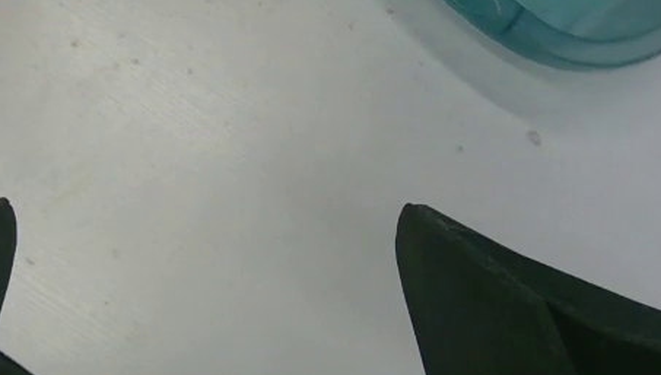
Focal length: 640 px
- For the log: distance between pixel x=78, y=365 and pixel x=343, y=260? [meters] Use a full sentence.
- As the crow flies, pixel x=78, y=365 to pixel x=343, y=260 is 0.186 metres.
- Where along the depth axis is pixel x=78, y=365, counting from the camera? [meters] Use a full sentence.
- Along the camera's viewing axis, pixel x=78, y=365 is 0.396 metres out.
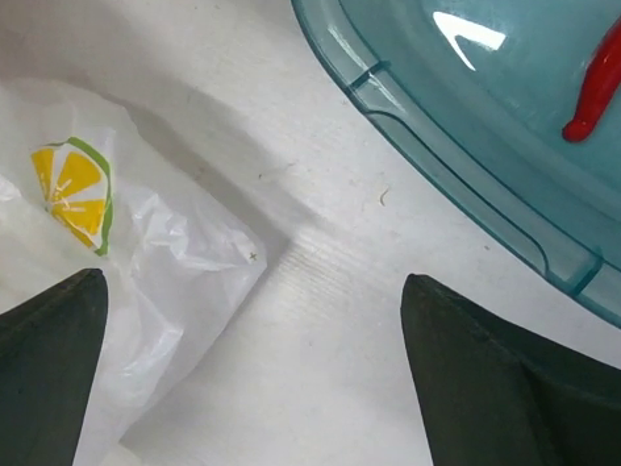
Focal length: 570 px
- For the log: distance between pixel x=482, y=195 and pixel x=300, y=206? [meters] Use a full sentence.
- As the crow flies, pixel x=482, y=195 to pixel x=300, y=206 is 0.122 metres.
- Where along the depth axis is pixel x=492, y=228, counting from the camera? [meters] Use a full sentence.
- Along the camera's viewing axis, pixel x=492, y=228 is 0.206 metres out.
